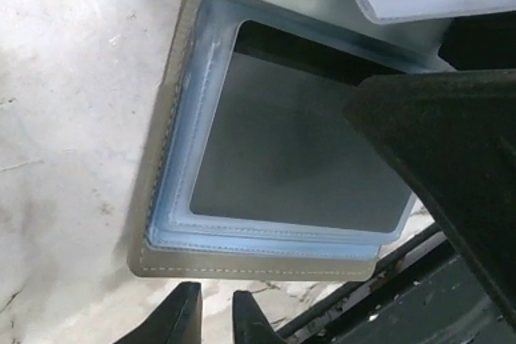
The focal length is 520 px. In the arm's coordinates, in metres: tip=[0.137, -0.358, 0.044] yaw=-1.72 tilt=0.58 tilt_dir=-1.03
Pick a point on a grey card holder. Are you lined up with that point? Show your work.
Grey card holder: pixel (259, 184)
Going straight down, the gripper lands at: (180, 262)
Offset right in the picture ≈ 0.025 m
Offset up in the picture ≈ 0.025 m
Picture right, in the arm's axes = (cos(yaw), sin(yaw)) = (cos(-1.72), sin(-1.72)) = (-0.149, -0.989)
Picture up, in the arm's axes = (-sin(yaw), cos(yaw)) = (0.989, -0.149)
Move = offset right * picture right + offset up * picture up = 0.025 * (-0.149, -0.989) + 0.025 * (0.989, -0.149) = (0.021, -0.028) m
New position = tip + move = (0.137, -0.358) + (0.021, -0.028) = (0.158, -0.386) m
Length of the move = sqrt(0.021^2 + (-0.028)^2) = 0.035 m
Lined up (within 0.02 m)? 0.035 >= 0.02, so no
